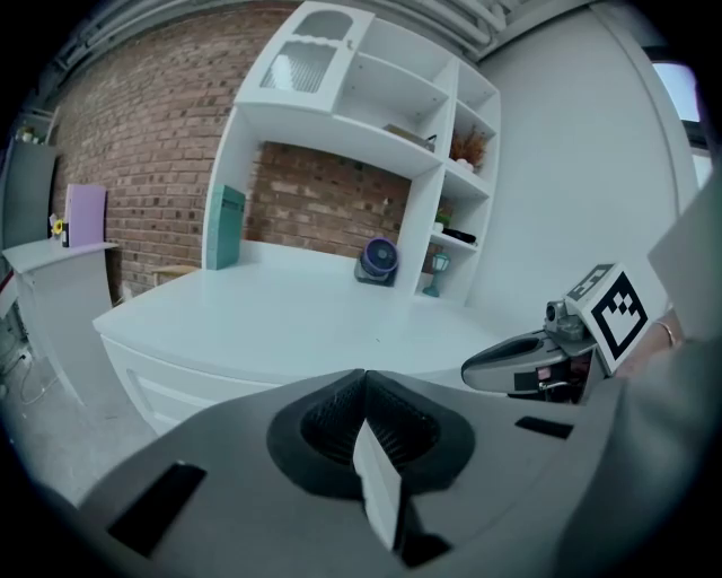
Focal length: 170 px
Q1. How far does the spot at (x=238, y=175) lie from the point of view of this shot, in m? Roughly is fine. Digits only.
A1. 0.45

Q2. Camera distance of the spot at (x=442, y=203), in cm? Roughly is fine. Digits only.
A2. 80

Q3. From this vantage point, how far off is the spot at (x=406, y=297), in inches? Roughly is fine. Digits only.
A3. 24

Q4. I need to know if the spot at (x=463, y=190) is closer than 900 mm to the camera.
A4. Yes.

